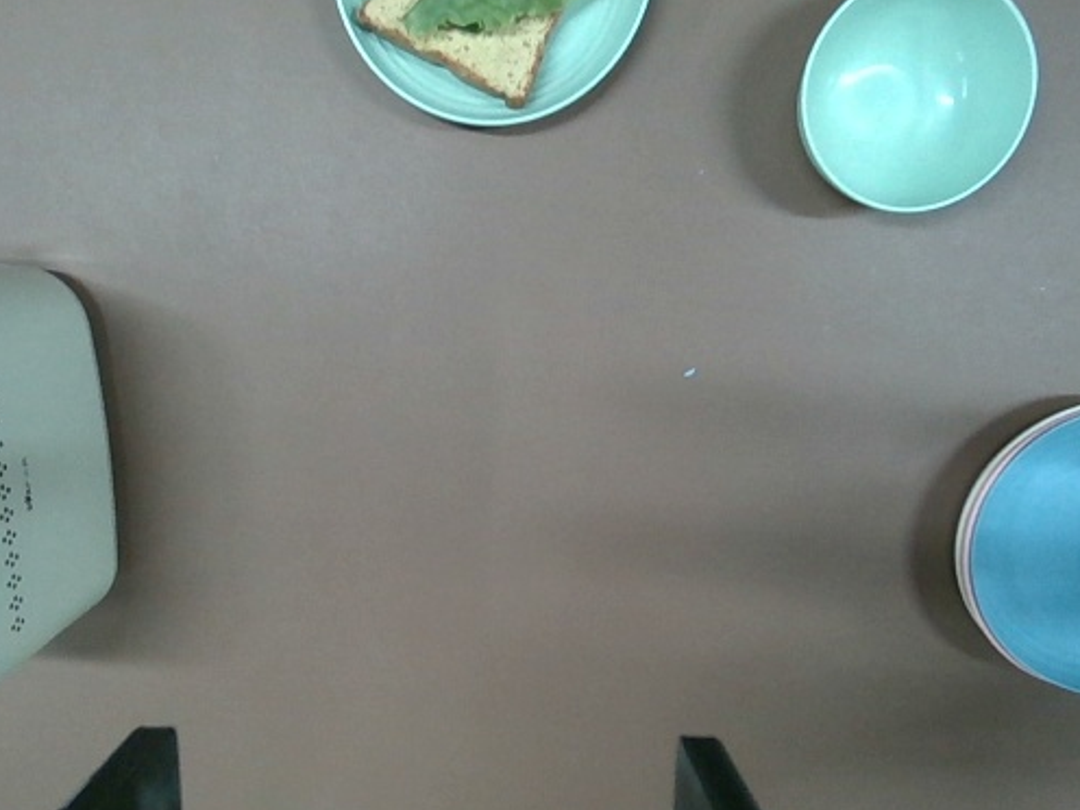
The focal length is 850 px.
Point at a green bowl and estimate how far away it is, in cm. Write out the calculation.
Position in the image: (917, 92)
Edges: (802, 88), (1035, 88)
Size in pixels = 1035 − 802 = 233 px
True size ≈ 13.0 cm
Depth = focal length × true size ÷ size in pixels = 850 × 13.0 ÷ 233 = 47.4 cm
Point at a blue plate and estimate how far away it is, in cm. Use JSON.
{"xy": [1068, 517], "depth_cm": 57.6}
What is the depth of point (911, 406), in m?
0.577
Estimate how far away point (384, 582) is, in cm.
62.3
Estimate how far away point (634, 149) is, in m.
0.550
